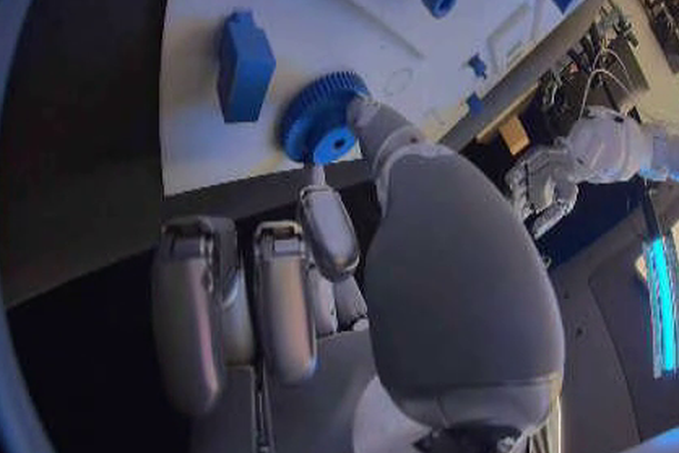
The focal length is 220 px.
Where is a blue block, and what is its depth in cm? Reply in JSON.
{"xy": [249, 62], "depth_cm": 5.4}
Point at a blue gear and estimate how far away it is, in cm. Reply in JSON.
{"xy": [314, 129], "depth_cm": 11.9}
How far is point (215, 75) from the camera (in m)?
0.07
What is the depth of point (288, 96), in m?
0.11
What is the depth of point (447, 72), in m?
0.19
